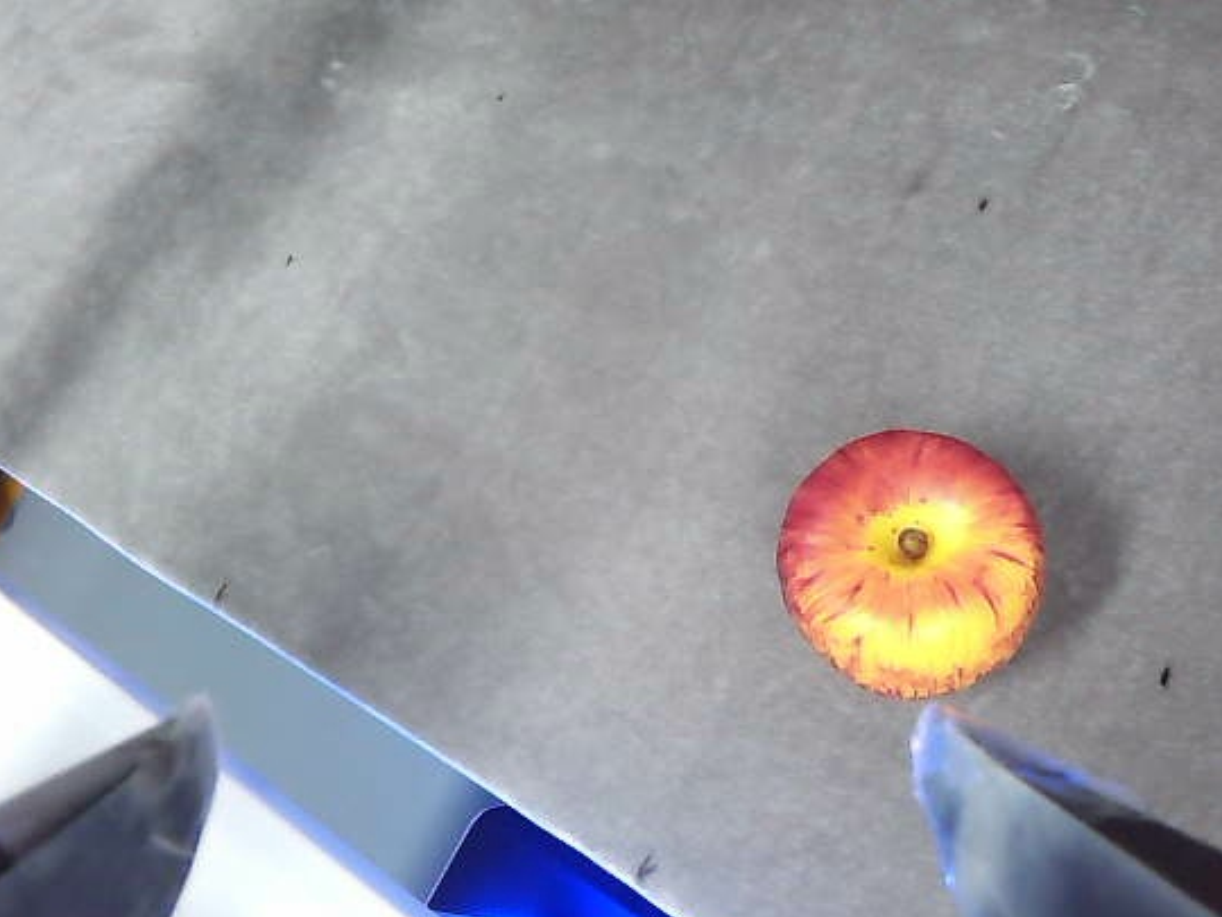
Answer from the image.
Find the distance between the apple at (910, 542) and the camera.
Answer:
Around 26.7 centimeters
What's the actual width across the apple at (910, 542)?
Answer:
Around 6.5 centimeters
